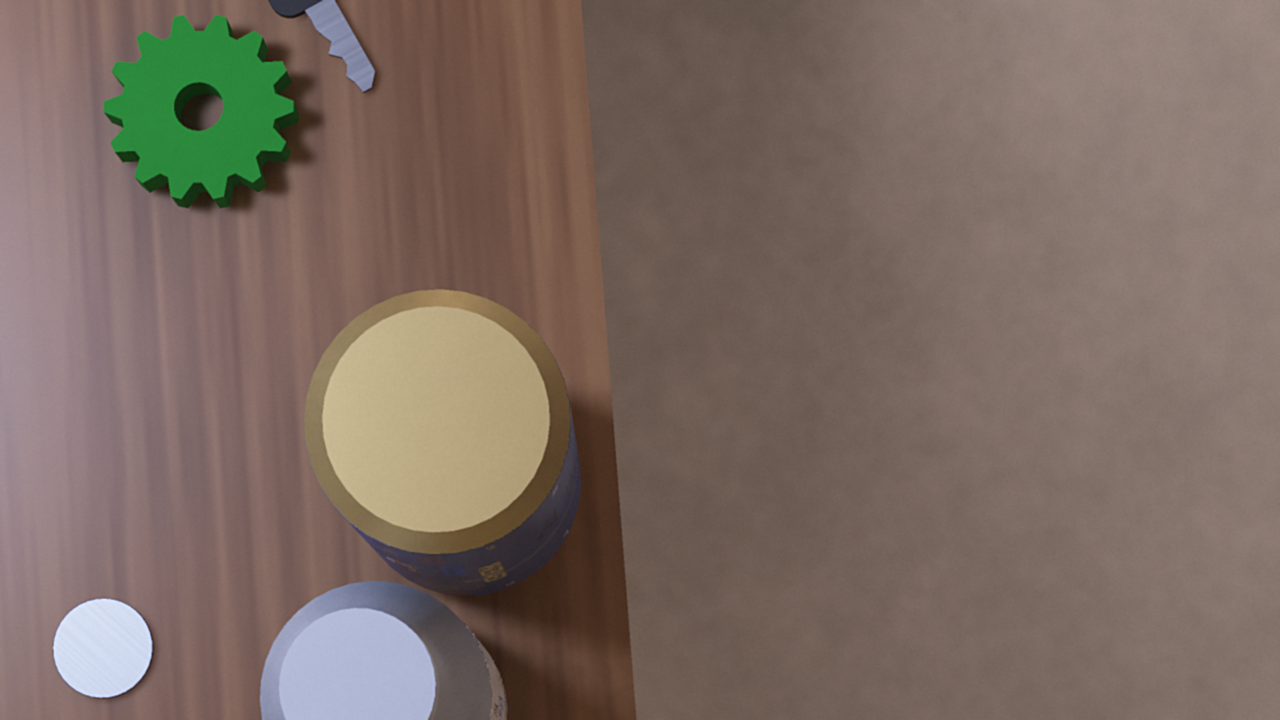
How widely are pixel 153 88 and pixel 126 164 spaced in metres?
0.022

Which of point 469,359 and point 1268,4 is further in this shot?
point 1268,4

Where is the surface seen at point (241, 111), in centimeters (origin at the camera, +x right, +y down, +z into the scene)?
(-9.3, -5.8, 84.2)

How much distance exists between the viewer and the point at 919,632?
1647 millimetres

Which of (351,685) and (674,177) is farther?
(674,177)

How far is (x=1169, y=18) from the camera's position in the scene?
5.525 ft

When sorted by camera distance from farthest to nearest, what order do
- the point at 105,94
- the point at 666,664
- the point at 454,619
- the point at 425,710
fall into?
the point at 666,664, the point at 105,94, the point at 454,619, the point at 425,710

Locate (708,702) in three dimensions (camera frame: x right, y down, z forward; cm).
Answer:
(3.1, 15.6, 164.2)

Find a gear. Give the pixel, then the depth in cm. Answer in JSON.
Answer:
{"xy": [184, 79], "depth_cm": 84.3}

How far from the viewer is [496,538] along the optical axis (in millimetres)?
712

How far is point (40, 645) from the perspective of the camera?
83.9 cm

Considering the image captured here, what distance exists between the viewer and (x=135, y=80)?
33.20 inches

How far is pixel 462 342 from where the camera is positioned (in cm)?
71.3

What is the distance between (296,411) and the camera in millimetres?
846

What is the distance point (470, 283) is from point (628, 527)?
80.9cm

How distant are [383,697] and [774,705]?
3.162 ft

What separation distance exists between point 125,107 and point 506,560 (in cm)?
15.8

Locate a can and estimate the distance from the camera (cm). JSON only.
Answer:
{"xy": [446, 440], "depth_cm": 71.1}

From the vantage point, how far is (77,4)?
859 millimetres
